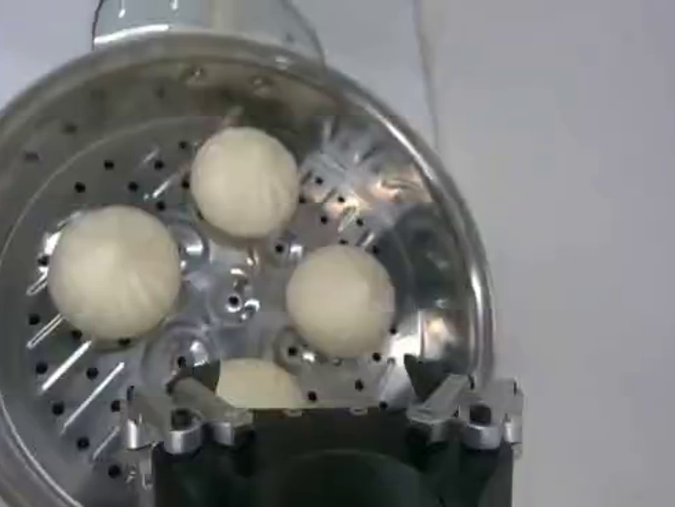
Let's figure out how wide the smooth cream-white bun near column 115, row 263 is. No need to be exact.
0.07 m
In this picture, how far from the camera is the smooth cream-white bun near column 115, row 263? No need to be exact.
0.24 m
